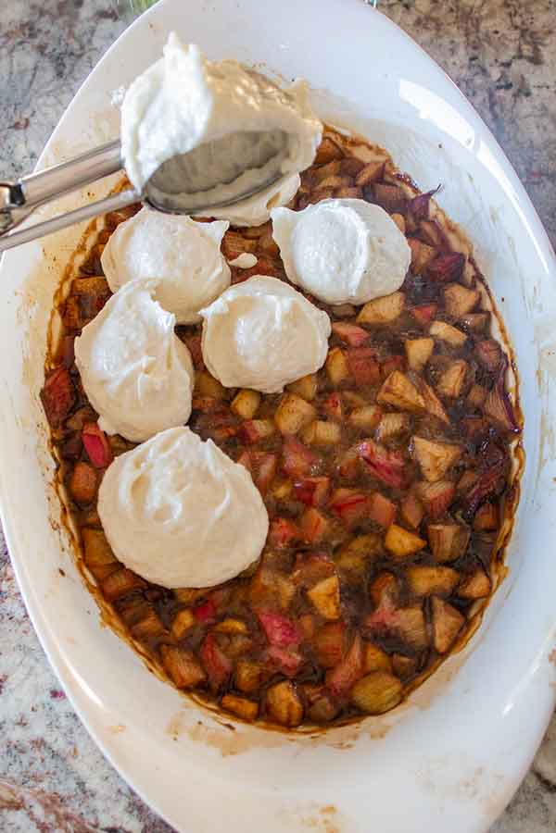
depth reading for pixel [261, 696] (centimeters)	51.8
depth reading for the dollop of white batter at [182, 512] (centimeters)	51.2
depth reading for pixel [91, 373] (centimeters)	54.2
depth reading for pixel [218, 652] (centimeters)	51.8
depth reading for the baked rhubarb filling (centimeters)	55.2
